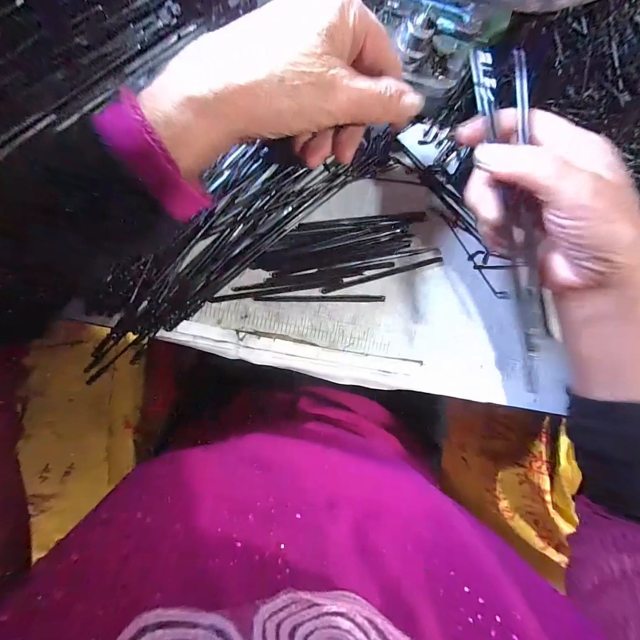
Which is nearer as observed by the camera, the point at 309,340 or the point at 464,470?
the point at 309,340

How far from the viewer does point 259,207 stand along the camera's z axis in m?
0.231

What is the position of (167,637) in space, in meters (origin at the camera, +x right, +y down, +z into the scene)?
(-0.062, 0.131, 0.129)

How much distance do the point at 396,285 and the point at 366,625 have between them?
20.2cm

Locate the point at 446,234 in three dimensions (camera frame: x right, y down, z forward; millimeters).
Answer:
(102, -68, 252)

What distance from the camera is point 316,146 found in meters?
0.189

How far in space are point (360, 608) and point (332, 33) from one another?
0.892 ft

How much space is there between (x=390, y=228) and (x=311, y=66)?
0.128 meters

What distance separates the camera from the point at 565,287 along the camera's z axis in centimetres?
19.7

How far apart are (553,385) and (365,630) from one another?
0.726ft

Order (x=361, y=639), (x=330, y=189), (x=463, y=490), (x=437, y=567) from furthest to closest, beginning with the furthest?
(x=463, y=490)
(x=330, y=189)
(x=437, y=567)
(x=361, y=639)

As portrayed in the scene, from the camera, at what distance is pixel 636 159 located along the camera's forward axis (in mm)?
271

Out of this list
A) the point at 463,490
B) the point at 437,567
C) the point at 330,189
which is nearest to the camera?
the point at 437,567

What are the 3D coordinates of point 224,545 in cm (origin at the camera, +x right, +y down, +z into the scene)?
(-5.1, 12.2, 16.9)

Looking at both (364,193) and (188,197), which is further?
(364,193)

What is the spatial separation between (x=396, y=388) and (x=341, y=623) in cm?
14.6

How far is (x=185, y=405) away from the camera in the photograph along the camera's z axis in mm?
240

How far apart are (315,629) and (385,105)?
0.264m

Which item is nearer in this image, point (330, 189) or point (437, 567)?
point (437, 567)

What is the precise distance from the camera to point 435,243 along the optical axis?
25.0 cm

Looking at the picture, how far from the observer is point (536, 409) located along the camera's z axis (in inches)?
10.41

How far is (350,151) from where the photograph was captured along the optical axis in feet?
0.625

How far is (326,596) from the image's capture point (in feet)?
0.514
